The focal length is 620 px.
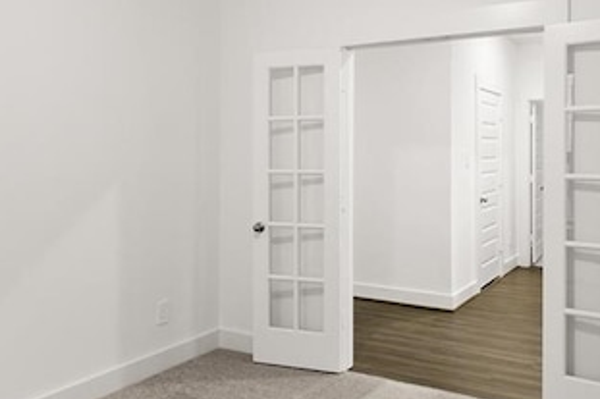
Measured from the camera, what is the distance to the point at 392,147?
18.8 feet

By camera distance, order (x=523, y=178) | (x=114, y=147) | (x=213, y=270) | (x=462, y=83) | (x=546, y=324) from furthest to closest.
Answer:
1. (x=523, y=178)
2. (x=462, y=83)
3. (x=213, y=270)
4. (x=114, y=147)
5. (x=546, y=324)

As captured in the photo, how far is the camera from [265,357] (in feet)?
13.5

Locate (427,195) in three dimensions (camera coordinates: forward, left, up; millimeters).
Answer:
(5494, -1158, 42)

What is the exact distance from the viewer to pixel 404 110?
5632 millimetres

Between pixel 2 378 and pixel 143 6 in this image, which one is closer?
pixel 2 378

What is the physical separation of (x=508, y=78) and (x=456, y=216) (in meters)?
2.43

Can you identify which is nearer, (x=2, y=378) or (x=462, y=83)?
(x=2, y=378)

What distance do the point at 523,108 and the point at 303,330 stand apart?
4626 mm

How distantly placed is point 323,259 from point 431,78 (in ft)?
7.69

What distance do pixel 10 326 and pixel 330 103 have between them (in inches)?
82.9

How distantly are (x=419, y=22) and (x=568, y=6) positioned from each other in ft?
2.74

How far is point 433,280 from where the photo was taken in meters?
5.47

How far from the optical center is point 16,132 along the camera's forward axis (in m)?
3.17

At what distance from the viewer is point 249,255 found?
4.34 m

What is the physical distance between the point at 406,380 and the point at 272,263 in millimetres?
1130

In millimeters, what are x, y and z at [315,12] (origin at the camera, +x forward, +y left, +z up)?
(3925, -106, 1219)

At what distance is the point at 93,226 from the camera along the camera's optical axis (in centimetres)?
357

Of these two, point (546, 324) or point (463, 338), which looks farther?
point (463, 338)

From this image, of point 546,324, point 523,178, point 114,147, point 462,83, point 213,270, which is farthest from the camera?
point 523,178

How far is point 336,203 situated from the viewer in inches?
152

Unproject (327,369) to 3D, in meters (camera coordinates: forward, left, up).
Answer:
(3.91, -0.18, -1.04)

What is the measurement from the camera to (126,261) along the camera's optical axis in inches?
149
